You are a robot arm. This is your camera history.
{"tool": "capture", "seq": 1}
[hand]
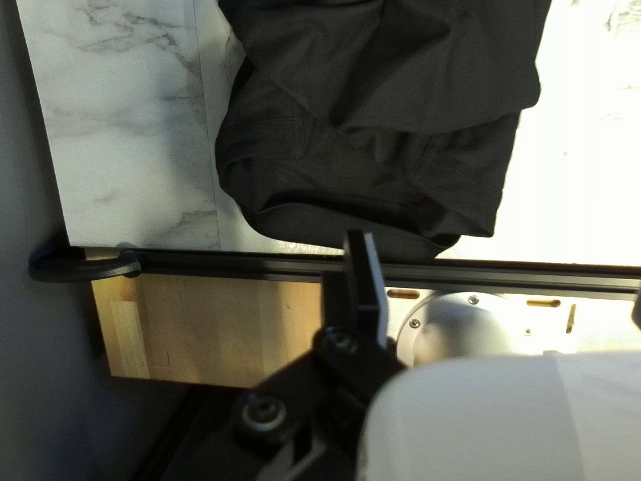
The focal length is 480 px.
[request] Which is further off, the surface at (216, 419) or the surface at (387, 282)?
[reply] The surface at (216, 419).
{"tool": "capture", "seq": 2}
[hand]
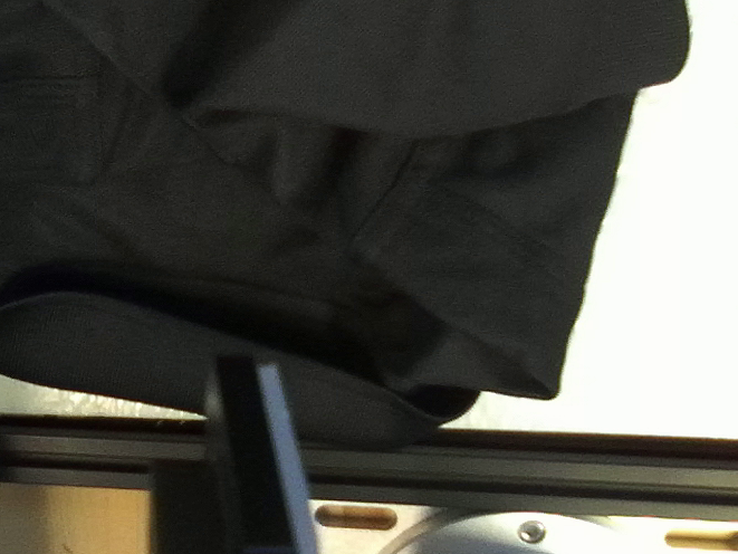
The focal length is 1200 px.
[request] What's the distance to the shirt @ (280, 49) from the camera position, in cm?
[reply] 34.7 centimeters.
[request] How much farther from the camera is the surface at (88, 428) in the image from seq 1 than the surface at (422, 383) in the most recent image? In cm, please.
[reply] 18.4 centimeters.
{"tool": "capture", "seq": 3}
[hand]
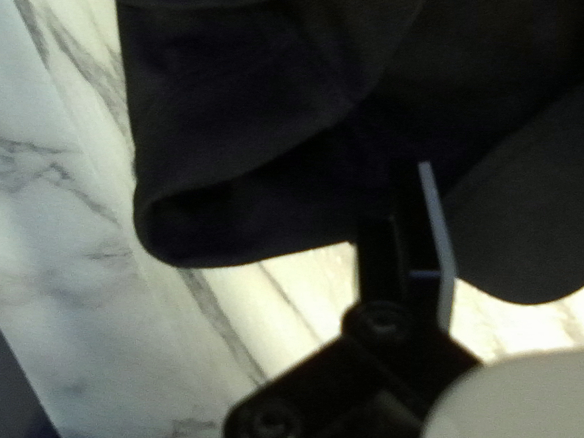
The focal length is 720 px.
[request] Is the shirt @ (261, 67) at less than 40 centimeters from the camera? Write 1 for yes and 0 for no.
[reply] 1
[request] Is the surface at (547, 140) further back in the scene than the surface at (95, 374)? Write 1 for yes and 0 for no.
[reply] 0
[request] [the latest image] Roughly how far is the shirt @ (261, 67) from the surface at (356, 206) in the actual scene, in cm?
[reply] 4.6 centimeters.
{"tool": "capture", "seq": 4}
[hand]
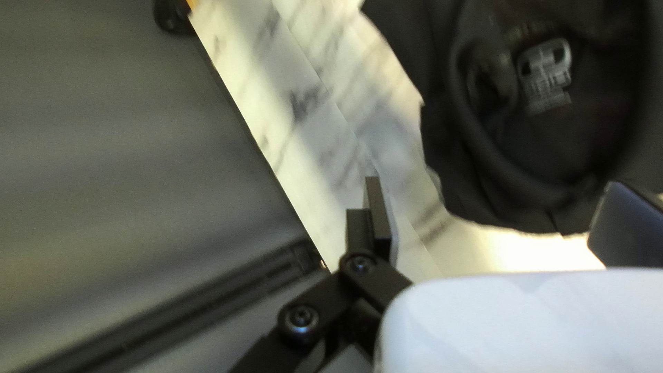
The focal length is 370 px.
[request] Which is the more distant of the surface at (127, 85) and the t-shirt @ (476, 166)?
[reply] The surface at (127, 85).
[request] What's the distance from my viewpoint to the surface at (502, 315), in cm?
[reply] 6.9 centimeters.
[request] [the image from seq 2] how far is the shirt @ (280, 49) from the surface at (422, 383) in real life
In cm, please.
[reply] 10.7 centimeters.
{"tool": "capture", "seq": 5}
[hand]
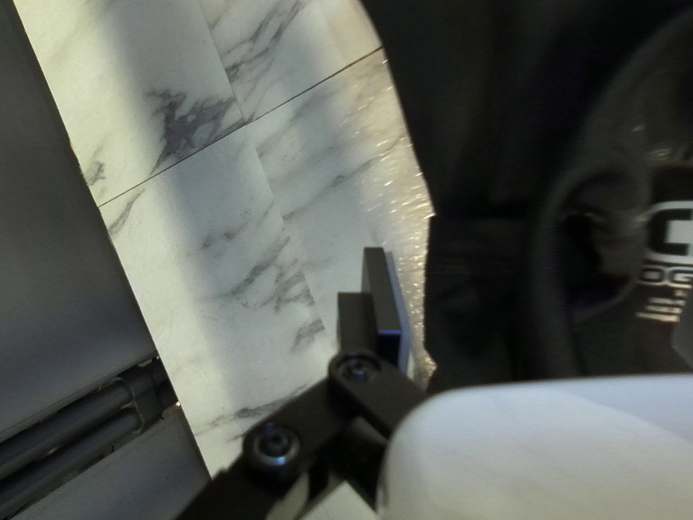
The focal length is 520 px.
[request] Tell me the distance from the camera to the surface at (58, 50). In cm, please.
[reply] 37.1 centimeters.
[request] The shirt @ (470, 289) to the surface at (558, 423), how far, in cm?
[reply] 16.7 centimeters.
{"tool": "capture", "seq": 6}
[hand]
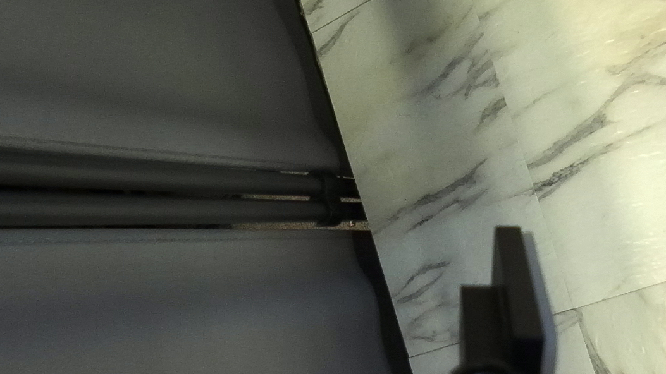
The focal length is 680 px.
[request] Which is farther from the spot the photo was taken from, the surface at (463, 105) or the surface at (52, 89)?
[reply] The surface at (463, 105).
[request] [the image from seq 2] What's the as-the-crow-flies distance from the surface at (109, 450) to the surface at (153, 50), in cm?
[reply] 14.1 centimeters.
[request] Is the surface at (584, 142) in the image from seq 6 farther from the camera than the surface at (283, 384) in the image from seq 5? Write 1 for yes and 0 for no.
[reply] 1
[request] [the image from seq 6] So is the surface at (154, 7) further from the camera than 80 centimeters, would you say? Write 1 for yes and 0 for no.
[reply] 0
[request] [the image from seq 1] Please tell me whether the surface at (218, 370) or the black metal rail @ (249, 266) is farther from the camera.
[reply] The surface at (218, 370).
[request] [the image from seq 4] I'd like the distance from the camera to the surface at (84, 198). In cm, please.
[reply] 40.5 centimeters.
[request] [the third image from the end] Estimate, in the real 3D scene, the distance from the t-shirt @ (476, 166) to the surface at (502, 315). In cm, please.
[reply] 24.3 centimeters.
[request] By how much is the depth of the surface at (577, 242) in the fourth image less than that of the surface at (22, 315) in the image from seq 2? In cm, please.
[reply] 5.3 centimeters.
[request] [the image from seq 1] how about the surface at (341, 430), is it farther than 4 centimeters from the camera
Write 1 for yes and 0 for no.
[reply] 1
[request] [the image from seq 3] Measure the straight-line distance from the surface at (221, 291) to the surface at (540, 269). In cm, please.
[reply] 16.5 centimeters.
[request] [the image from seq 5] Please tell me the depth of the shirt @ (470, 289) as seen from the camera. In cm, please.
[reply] 23.7 centimeters.
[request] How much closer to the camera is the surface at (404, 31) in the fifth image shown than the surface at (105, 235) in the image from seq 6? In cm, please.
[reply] 17.9 centimeters.
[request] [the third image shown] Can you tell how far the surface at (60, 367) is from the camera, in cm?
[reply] 42.9 centimeters.
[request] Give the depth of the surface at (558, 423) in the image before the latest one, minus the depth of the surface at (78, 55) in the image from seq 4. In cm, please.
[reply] -43.9 centimeters.
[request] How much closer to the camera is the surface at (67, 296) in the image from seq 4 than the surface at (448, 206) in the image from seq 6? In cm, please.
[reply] 21.4 centimeters.
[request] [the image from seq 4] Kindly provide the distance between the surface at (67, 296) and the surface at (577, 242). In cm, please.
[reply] 46.2 centimeters.
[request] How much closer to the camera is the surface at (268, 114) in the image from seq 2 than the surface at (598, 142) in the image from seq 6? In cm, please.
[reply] 13.5 centimeters.
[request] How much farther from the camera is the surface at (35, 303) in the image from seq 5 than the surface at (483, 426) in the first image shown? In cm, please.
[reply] 28.8 centimeters.
